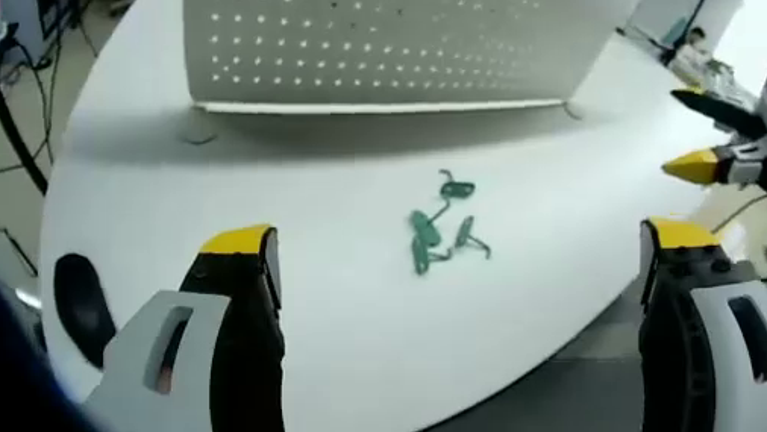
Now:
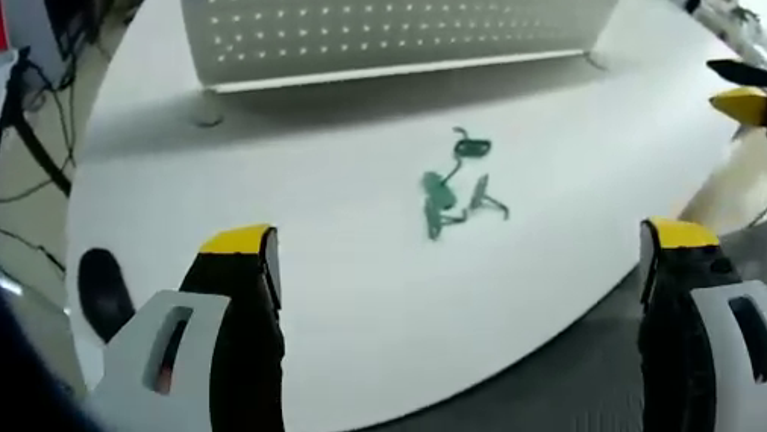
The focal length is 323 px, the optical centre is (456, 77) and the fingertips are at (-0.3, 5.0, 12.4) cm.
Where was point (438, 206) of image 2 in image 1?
[425, 244]
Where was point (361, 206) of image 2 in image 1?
[350, 240]
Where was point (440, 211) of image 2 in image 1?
[427, 248]
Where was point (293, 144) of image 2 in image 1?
[281, 172]
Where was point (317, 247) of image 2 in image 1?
[306, 276]
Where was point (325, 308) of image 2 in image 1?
[315, 334]
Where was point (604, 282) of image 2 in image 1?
[580, 320]
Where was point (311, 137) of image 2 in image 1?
[299, 166]
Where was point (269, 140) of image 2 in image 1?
[256, 165]
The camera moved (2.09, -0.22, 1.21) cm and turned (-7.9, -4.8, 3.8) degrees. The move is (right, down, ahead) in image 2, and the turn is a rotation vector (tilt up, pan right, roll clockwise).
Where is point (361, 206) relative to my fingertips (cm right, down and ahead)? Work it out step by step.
Same point in image 1: (350, 240)
Lens distortion: too large to triangulate
Depth ≈ 27.9 cm
Right of the camera ≈ -9.0 cm
Down from the camera ≈ 12.3 cm
From the fingertips = (right, down, depth) − fingertips = (-9.0, 12.3, 27.9) − (-0.3, 5.0, 12.4) = (-8.7, 7.3, 15.5) cm
Would closing now pinch that exact spot? no
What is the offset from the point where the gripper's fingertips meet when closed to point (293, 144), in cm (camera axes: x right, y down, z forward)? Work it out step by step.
Same point in image 1: (281, 172)
Lens distortion: too large to triangulate
Depth ≈ 30.9 cm
Right of the camera ≈ -17.5 cm
Down from the camera ≈ 7.2 cm
From the fingertips = (right, down, depth) − fingertips = (-17.5, 7.2, 30.9) − (-0.3, 5.0, 12.4) = (-17.2, 2.2, 18.5) cm
Would closing now pinch that exact spot? no
